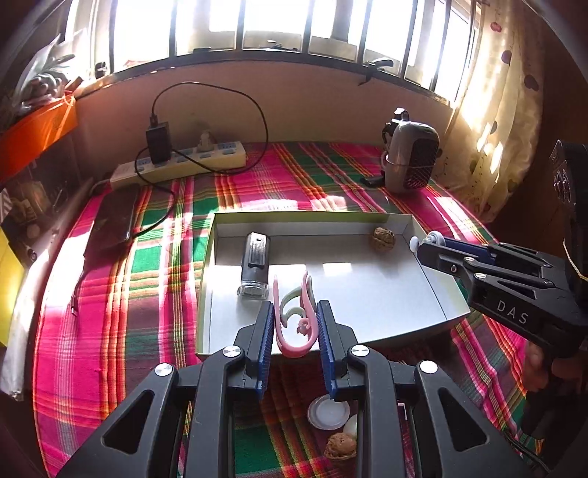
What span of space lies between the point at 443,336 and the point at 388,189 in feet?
0.87

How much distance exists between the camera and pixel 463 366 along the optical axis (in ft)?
0.53

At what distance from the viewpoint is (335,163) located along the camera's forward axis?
0.43m

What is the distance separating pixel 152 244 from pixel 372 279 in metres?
0.25

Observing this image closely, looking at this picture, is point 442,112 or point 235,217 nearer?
point 235,217

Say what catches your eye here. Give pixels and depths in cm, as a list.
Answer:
- plaid cloth [110,294]: 17.7 cm
- shallow white box [434,294]: 22.1 cm
- round white lid [328,413]: 12.3 cm
- power strip [176,166]: 32.7 cm
- wrinkled walnut [384,238]: 24.5 cm

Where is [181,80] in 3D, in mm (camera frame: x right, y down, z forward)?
(-225, -338, 316)

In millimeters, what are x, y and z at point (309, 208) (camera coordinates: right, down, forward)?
(21, -56, 303)

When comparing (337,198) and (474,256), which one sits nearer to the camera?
(474,256)

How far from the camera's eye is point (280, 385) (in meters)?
0.15

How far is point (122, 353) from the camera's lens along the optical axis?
0.464 feet

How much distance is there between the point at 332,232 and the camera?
26.6 cm

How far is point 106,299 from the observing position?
0.567 feet

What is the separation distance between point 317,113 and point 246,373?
0.54 metres

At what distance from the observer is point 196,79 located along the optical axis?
1.071ft

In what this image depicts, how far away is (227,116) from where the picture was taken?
40.8 cm

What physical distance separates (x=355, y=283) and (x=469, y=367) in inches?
6.36

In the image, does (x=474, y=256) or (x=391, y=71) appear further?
(x=391, y=71)
